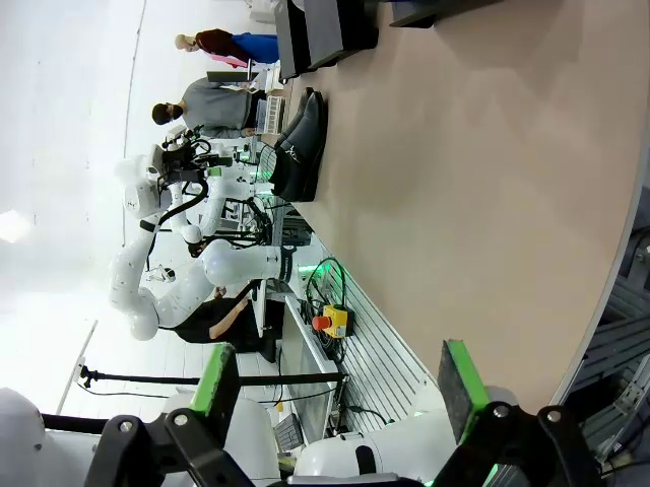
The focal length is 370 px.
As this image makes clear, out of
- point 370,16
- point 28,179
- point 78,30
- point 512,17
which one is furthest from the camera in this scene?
point 28,179

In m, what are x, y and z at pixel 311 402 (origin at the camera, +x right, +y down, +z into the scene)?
(-0.062, 0.506, 1.158)

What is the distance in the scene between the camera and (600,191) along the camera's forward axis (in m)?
0.211

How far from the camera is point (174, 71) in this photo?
12.495 ft

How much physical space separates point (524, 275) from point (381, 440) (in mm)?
360

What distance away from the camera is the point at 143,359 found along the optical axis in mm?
2957

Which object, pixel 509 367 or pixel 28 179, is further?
pixel 28 179

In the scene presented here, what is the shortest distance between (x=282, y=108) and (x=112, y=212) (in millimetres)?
3104

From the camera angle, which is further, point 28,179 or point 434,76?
point 28,179

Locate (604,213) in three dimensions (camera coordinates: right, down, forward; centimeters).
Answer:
(19.4, -2.6, 20.9)

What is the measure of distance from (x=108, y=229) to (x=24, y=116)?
1.945 m

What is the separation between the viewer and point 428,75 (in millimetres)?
427

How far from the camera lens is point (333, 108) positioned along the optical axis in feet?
2.572

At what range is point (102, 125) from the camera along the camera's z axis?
12.098 feet

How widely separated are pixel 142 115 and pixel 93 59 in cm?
103.0

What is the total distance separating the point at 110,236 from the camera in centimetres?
407.5

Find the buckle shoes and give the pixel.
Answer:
(301, 146)

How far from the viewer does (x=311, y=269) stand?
118.5 cm
